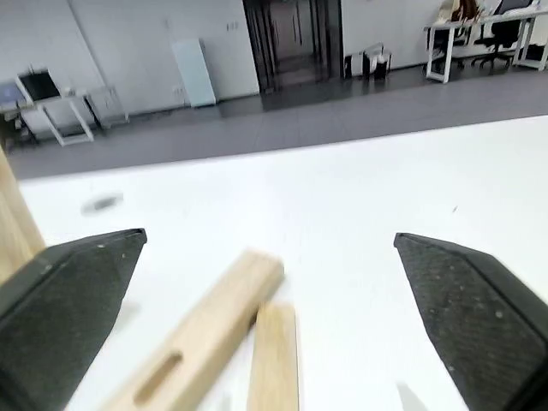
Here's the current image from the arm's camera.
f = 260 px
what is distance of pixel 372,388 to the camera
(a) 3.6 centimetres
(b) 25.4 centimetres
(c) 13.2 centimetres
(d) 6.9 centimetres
c
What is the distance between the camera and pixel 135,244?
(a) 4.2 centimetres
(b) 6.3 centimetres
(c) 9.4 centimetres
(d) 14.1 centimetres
c
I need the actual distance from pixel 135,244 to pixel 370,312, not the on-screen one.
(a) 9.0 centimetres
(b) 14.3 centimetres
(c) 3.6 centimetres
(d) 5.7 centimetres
b
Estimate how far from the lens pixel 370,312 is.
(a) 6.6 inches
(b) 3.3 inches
a
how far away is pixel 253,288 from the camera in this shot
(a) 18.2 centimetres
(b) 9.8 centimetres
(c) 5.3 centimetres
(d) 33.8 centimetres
a
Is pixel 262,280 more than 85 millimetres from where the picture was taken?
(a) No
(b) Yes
b
